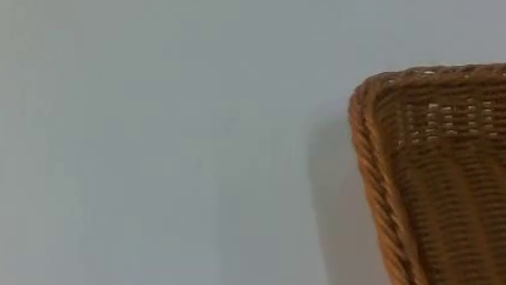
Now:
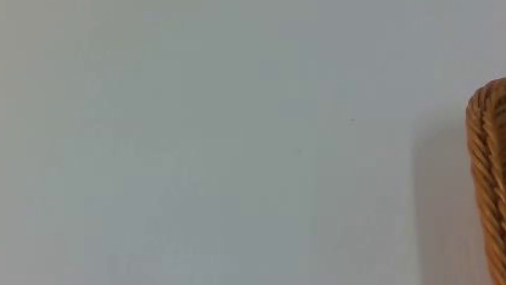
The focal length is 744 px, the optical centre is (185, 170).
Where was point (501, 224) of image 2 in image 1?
[391, 216]
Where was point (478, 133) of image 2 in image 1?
[361, 130]
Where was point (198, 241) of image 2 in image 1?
[104, 270]
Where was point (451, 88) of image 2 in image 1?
[337, 87]
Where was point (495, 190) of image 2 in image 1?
[382, 184]
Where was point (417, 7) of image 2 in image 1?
[298, 11]
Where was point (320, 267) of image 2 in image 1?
[227, 280]
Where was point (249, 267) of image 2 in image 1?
out of view
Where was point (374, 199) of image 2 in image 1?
[273, 205]
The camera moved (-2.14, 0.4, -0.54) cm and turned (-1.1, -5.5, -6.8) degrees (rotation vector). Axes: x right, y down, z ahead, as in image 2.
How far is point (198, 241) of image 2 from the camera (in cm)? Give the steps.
Match in image 1: (104, 270)
Lens distortion: small
With the camera's turn undone = (104, 270) rotated by (1.1, 5.5, 6.8) degrees = (165, 249)
Disparity in x = 165 - 198 = -33 px
Pixels from centre = 165 - 185 = -20 px
Depth = (focal length · move right - pixels from centre · move ahead) / disparity = (744 · (-2.14) - (-20) · (-0.54)) / (-33) = (-1592.16 - 10.8) / (-33) = -1602.96 / (-33) = 48.6 cm
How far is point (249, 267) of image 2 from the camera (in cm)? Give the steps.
Match in image 1: out of view, so can't triangulate
Depth ≈ 46.9 cm
